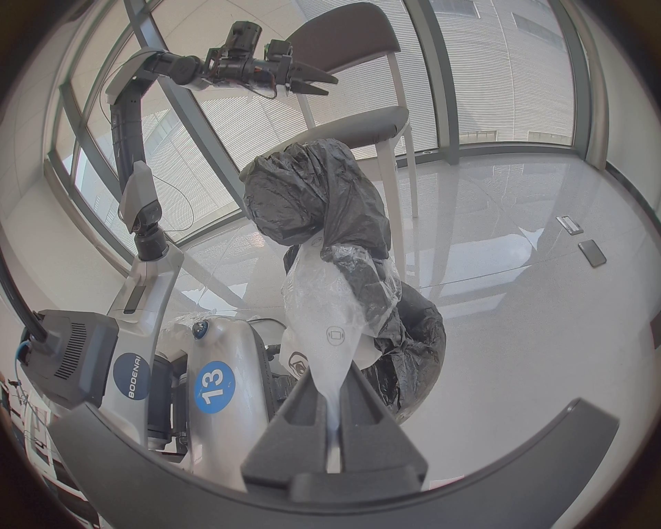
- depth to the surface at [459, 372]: 32 cm.
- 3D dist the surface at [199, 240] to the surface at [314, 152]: 195 cm.
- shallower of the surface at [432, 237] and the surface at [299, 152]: The surface at [299, 152].
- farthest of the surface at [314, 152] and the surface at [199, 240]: The surface at [199, 240].
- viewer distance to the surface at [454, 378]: 32 cm.
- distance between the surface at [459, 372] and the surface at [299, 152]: 51 cm.
